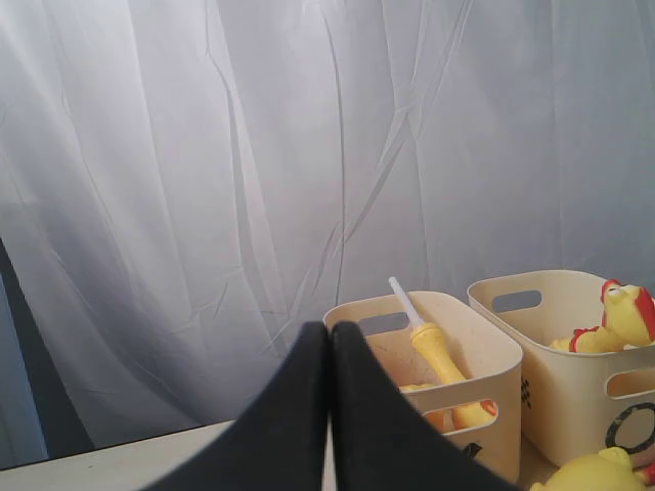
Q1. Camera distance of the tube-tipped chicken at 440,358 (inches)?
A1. The depth is 24.3 inches.

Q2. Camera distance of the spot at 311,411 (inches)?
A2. The depth is 3.1 inches.

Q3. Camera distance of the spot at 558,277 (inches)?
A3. The depth is 29.2 inches.

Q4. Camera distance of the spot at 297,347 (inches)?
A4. The depth is 3.9 inches.

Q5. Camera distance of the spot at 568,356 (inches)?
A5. The depth is 19.8 inches.

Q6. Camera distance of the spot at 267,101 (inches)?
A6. The depth is 31.2 inches.

